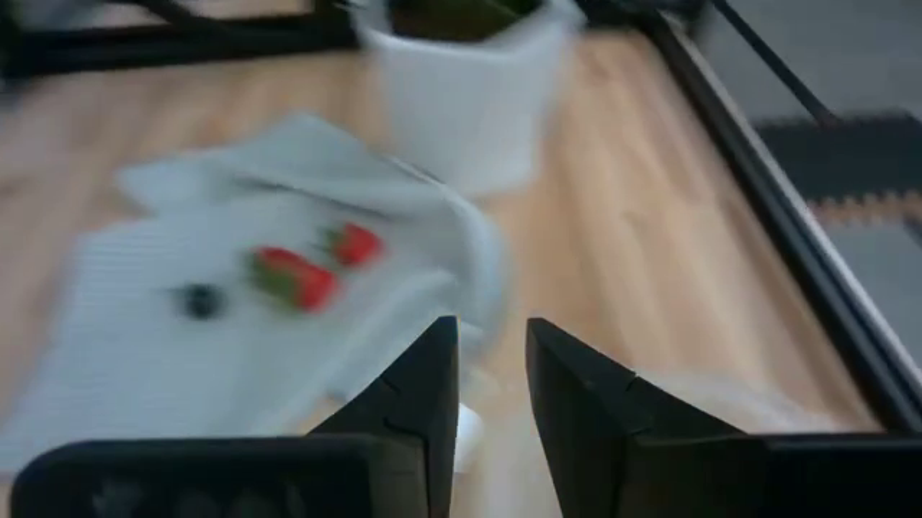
For the fingers to line up with the red strawberry located at (356, 245), the hand should shift 83 mm left.
Ignoring sideways offset, the red strawberry located at (356, 245) is ahead of the fingertips along the gripper's pointing direction by 218 mm.
